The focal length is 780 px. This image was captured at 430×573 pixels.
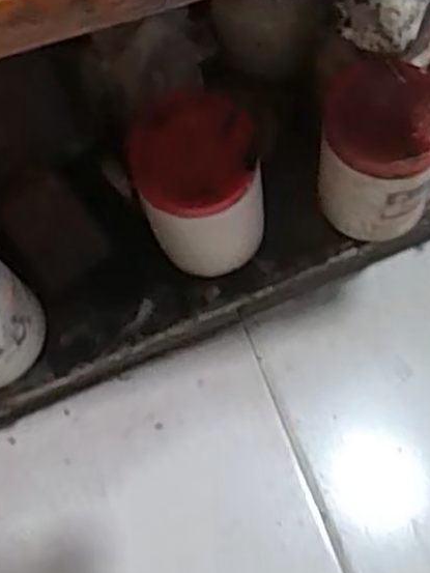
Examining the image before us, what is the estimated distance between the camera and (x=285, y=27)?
0.67 meters

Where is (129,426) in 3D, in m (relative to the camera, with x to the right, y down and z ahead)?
(-0.092, 0.149, 0.879)

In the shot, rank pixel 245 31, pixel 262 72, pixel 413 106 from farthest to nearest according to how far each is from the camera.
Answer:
pixel 262 72, pixel 245 31, pixel 413 106

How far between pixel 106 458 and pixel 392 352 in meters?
0.33

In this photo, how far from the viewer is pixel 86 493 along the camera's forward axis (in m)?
0.86

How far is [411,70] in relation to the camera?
622mm

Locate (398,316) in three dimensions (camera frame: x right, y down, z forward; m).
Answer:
(0.207, 0.033, 0.885)

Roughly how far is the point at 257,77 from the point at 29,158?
9.29 inches

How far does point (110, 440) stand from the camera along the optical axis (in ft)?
2.88

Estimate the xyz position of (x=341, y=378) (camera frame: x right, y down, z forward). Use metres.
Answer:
(0.140, 0.100, 0.878)

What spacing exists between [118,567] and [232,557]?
11.5 cm

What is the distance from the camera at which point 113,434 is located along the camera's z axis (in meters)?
0.88

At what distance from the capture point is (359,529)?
846mm

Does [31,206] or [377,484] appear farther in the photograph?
[377,484]

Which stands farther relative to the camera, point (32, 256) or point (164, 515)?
point (164, 515)

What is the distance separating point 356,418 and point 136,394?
24.3cm

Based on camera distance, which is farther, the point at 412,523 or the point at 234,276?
the point at 412,523

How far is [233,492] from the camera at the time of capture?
0.86 meters

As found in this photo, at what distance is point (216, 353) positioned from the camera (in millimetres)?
896

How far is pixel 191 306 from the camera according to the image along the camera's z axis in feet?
2.38

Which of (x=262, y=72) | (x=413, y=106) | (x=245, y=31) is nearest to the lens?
(x=413, y=106)

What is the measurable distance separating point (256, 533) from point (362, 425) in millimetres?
157

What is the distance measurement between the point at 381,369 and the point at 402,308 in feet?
0.24
